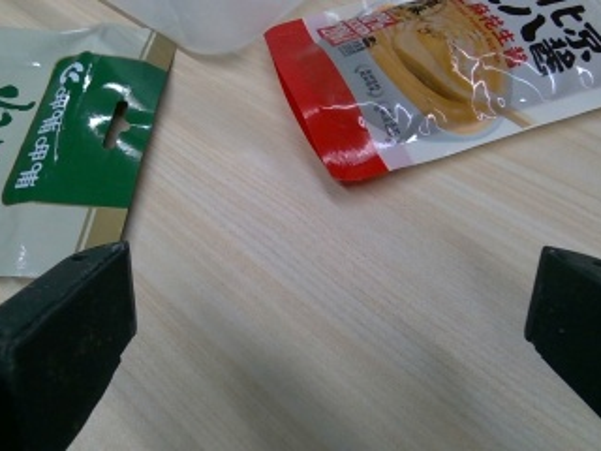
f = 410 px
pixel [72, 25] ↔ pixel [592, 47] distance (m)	0.237
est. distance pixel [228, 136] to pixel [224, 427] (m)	0.106
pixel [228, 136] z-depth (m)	0.164
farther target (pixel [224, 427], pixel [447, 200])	pixel [447, 200]
